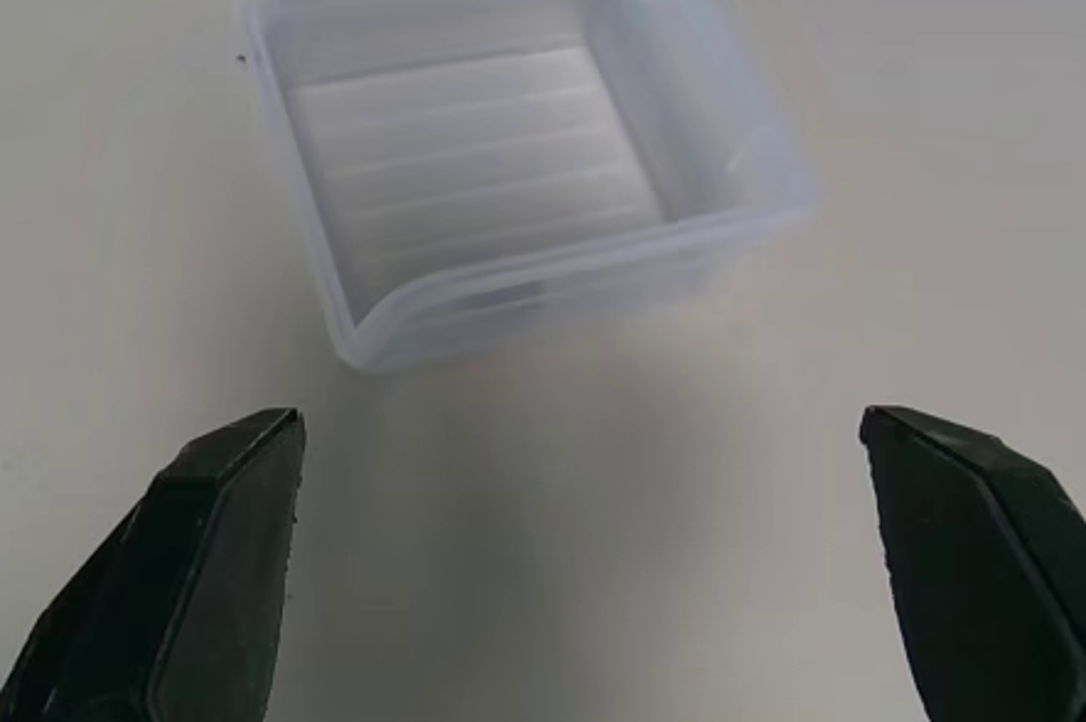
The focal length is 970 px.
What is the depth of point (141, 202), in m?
0.223
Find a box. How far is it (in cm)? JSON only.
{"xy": [546, 278], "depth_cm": 20.1}
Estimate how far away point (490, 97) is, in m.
0.255
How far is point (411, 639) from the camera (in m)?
0.195
